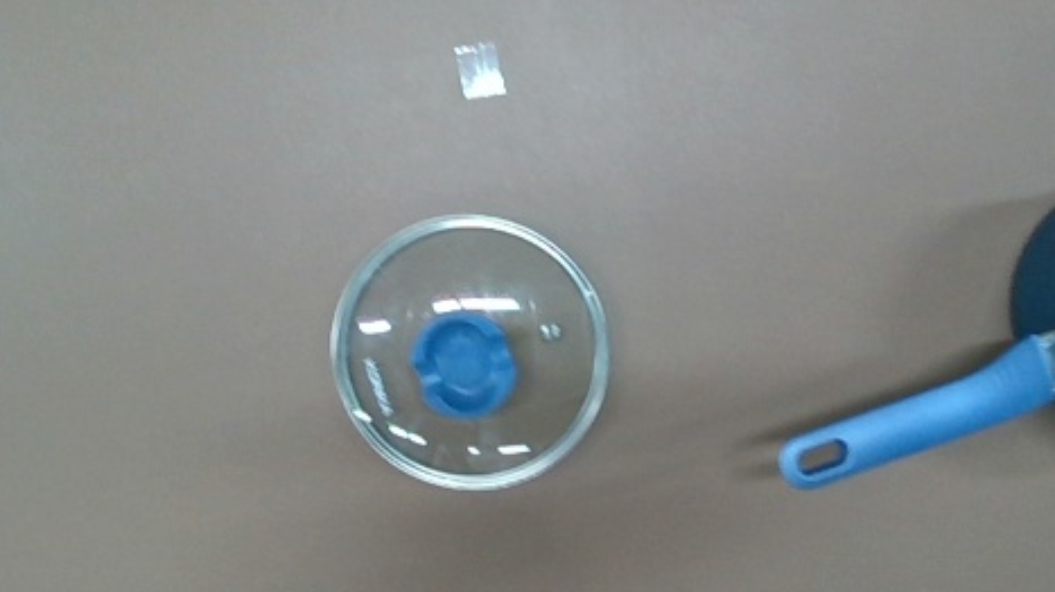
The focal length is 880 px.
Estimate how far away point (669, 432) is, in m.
0.555
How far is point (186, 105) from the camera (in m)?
0.533
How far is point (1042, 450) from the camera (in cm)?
55.4
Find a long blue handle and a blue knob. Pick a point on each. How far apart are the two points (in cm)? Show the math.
Long blue handle: pixel (1015, 382), depth: about 46.4 cm
Blue knob: pixel (464, 360), depth: about 49.4 cm
Difference across the image: about 29.7 cm
Depth difference = 49.4 - 46.4 = 3.0 cm
Straight-line distance = sqrt(difference across the image^2 + depth difference^2) = sqrt(29.7^2 + 3.0^2) = 29.9 cm
